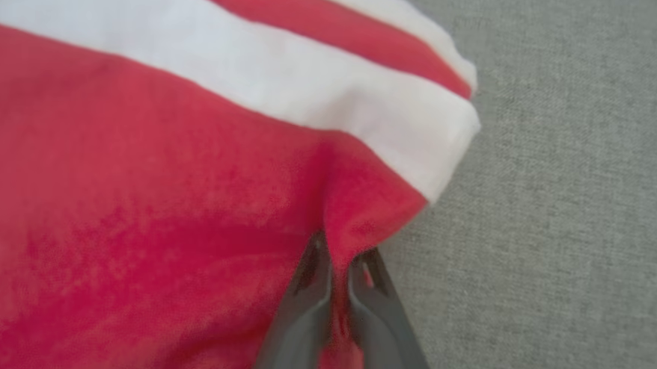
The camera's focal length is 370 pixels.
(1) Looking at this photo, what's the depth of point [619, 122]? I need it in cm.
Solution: Approximately 11.4 centimetres.
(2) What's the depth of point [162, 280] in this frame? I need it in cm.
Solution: Its depth is about 11.9 centimetres.
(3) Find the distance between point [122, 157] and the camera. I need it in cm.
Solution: Maybe 13.2 centimetres.
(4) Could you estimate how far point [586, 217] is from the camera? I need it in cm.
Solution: Roughly 10.7 centimetres.
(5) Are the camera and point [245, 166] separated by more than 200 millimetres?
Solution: No.
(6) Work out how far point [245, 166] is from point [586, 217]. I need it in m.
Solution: Around 0.108 metres, point to point.
